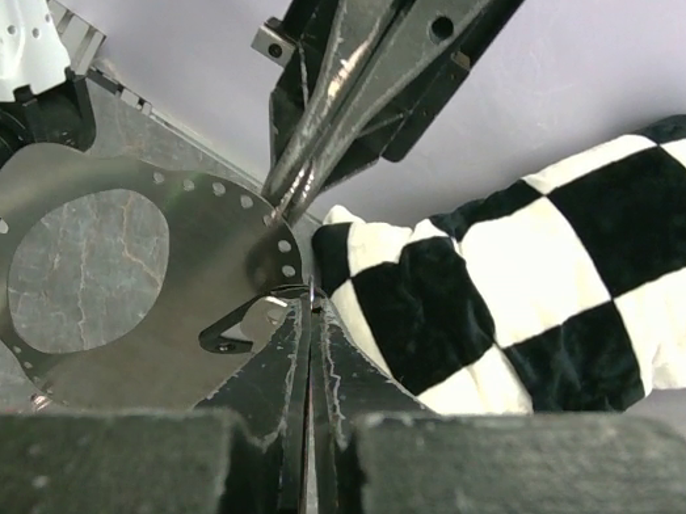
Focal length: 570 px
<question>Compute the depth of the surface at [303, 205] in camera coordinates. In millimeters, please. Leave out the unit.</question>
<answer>174</answer>
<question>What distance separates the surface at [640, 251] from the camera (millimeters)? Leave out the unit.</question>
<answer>638</answer>
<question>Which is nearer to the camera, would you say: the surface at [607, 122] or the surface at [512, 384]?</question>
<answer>surface at [512, 384]</answer>
